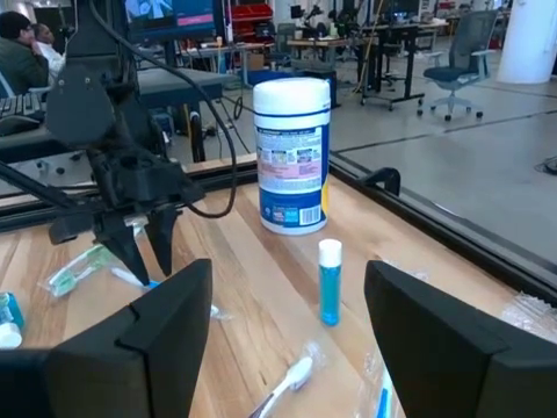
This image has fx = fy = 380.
1. Does the robot need to move its hand up or down, as its camera sees things, to point at the toothbrush at (x=301, y=370)?
[a] down
[b] up
a
2. How far are you from the white cap at (x=331, y=247)? Measure from the fingertips.
[a] 88.2 centimeters
[b] 48.7 centimeters
[c] 27.0 centimeters
c
3. Please say whether the toothbrush at (x=301, y=370) lies to the right of the robot's hand.
[a] No
[b] Yes
b
4. Robot, how far forward along the gripper's pointing direction is the toothbrush at (x=301, y=370) from your fingertips?
[a] 16.7 centimeters
[b] 9.8 centimeters
a
